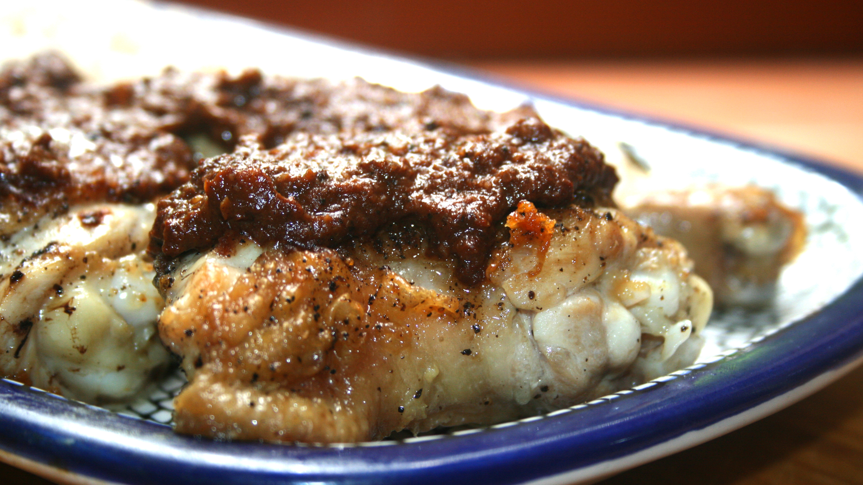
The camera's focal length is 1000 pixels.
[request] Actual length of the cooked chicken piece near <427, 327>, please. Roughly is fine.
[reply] Roughly 9 centimeters.
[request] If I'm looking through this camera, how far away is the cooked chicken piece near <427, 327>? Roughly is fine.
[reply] Roughly 17 centimeters.
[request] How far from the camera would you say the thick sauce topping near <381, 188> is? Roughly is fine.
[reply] Roughly 17 centimeters.
